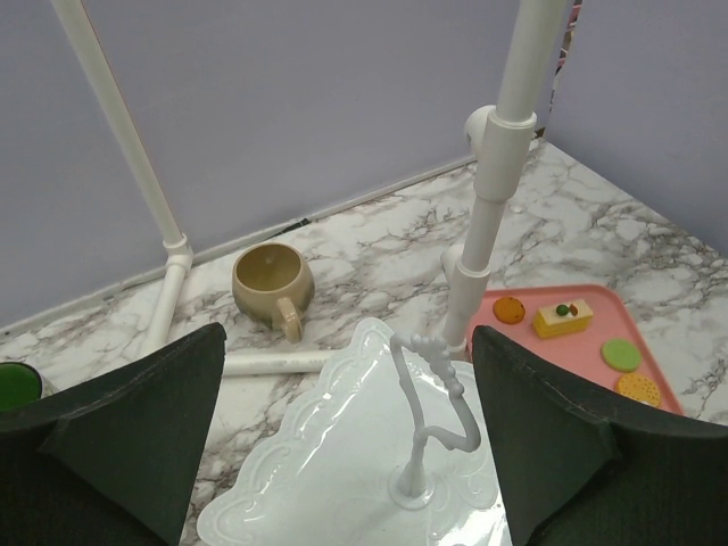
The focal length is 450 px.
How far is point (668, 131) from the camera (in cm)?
70.6
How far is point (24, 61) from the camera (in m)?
0.437
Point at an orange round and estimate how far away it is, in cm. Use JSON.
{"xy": [509, 309], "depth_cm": 59.5}
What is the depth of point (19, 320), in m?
0.613
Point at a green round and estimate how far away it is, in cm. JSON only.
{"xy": [620, 353], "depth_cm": 54.7}
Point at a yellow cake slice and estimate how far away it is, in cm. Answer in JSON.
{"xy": [552, 323], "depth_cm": 54.6}
